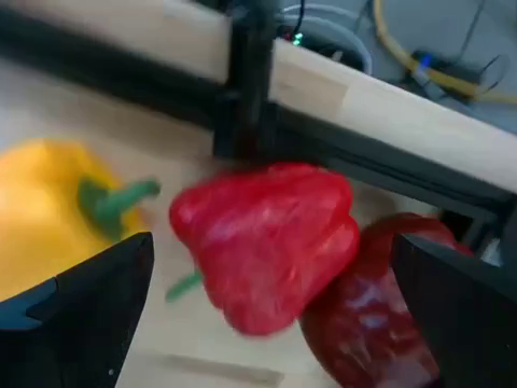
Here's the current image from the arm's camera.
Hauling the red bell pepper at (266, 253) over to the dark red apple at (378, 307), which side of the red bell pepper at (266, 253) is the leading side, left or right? right
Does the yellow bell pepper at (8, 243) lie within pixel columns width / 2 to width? no
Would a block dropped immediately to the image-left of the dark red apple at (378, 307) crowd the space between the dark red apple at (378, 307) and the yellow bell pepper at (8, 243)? yes
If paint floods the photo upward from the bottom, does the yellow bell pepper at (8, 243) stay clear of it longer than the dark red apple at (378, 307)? yes
